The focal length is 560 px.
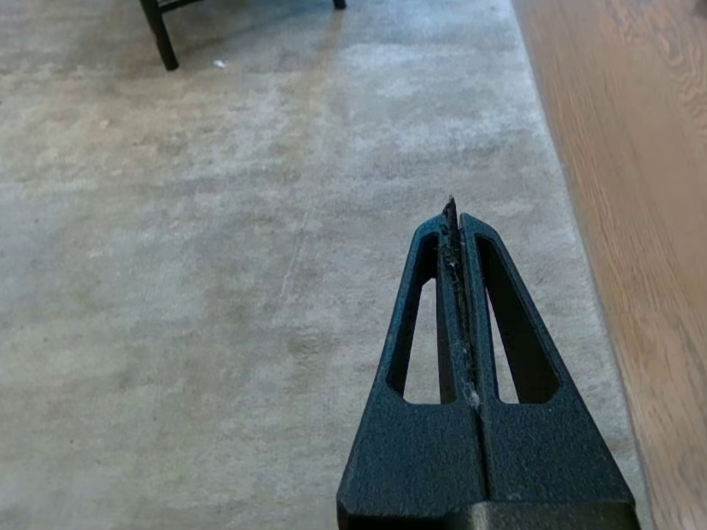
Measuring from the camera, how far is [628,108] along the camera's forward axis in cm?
100.1

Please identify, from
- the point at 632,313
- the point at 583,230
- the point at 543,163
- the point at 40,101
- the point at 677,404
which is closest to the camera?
the point at 677,404

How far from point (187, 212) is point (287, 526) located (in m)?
0.546

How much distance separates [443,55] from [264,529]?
929mm

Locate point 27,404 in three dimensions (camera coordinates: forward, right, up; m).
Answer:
(0.834, -0.463, -0.199)

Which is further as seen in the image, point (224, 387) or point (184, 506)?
point (224, 387)

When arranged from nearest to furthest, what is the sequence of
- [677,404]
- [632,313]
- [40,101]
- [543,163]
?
[677,404]
[632,313]
[543,163]
[40,101]

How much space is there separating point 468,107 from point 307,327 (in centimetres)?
53.2

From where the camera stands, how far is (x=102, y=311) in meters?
0.900

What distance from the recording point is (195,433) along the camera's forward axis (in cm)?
77.5

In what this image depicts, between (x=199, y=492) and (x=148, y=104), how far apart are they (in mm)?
779

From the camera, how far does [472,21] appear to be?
119.1 centimetres

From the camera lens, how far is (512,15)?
118.7 cm

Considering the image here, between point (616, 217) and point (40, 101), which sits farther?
point (40, 101)

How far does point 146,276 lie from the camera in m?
0.925

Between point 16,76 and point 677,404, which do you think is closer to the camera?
point 677,404

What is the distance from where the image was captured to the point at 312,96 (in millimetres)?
1115

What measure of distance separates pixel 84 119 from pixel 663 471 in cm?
118.2

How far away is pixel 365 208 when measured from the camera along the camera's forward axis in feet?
3.090

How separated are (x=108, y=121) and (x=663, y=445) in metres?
1.123

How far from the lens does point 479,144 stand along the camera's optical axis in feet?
3.248

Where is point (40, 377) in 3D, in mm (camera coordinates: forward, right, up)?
(852, -455, -165)

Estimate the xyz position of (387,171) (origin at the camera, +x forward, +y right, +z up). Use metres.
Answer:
(0.981, 0.060, 0.164)
